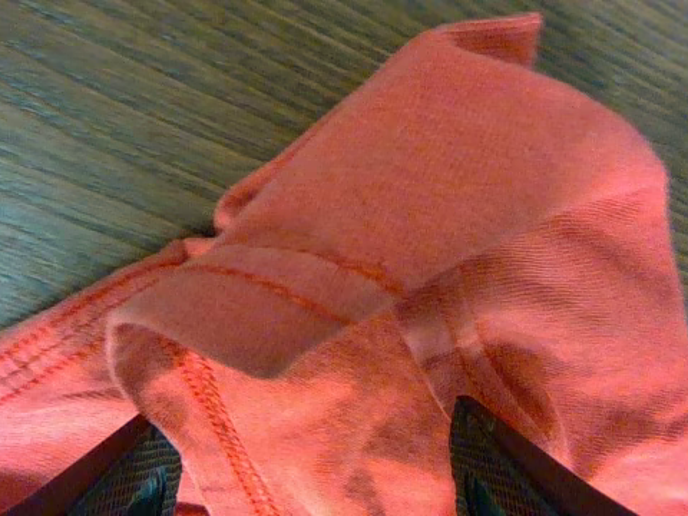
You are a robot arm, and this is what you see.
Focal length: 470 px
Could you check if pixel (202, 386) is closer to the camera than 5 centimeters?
Nope
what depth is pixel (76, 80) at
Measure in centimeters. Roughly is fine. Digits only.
8
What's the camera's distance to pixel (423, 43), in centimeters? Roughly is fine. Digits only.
8
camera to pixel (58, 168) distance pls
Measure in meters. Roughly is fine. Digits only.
0.09
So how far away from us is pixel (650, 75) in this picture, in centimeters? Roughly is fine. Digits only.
10
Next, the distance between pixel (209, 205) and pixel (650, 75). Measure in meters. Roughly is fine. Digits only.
0.09
